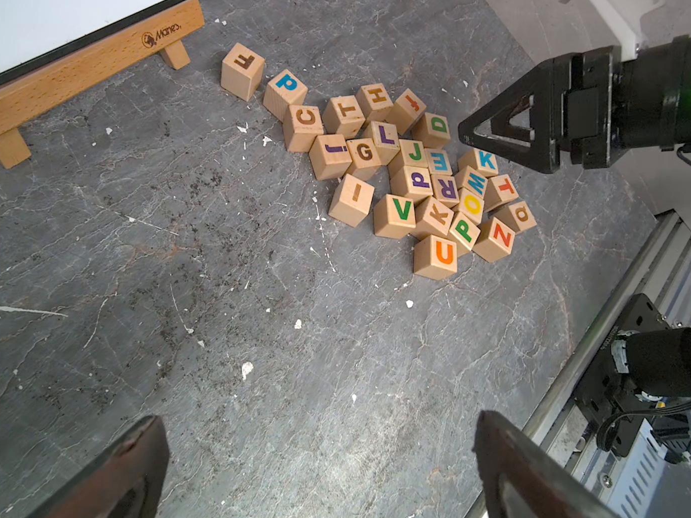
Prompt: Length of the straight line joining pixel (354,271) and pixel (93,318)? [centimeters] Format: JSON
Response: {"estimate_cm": 20.9}

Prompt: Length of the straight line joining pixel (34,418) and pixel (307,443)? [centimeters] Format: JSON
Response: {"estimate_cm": 17.8}

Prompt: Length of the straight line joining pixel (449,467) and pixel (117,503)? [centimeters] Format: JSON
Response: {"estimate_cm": 28.6}

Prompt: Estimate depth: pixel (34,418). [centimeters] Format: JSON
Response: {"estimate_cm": 19.7}

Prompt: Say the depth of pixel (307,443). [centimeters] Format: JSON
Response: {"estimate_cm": 25.8}

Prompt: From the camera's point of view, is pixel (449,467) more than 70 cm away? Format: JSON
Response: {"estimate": false}

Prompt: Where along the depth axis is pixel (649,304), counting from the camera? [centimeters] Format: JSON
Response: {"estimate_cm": 46.9}

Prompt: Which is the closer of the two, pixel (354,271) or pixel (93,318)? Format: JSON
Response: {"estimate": "pixel (93,318)"}

